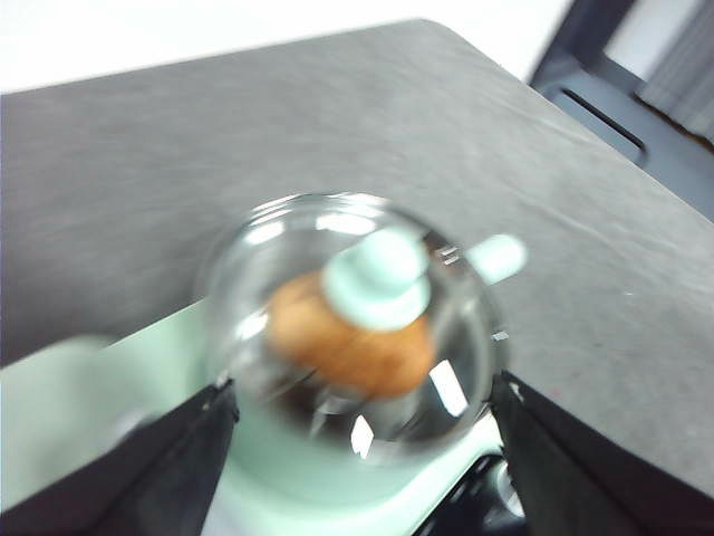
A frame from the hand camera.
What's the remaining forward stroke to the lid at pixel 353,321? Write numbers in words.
Four inches.
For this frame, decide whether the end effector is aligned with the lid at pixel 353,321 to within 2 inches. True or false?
True.
